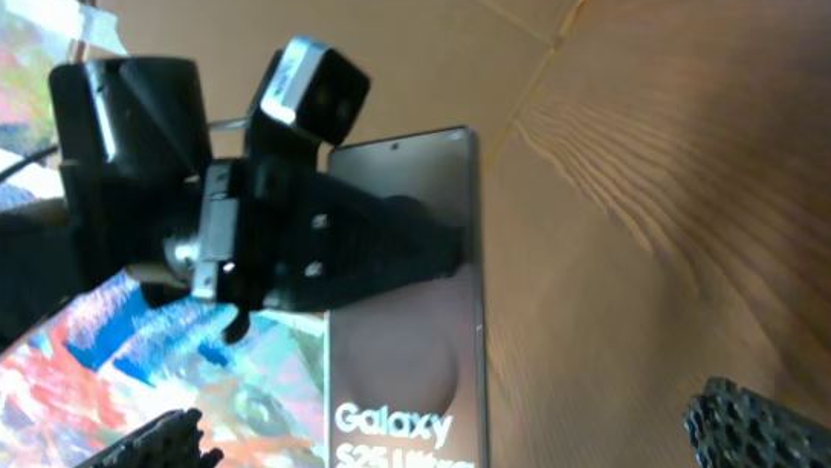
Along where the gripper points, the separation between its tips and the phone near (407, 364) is 106 mm.
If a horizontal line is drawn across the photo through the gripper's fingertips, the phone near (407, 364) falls above it.
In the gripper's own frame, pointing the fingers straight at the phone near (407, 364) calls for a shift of 10 mm to the left and 64 mm down.
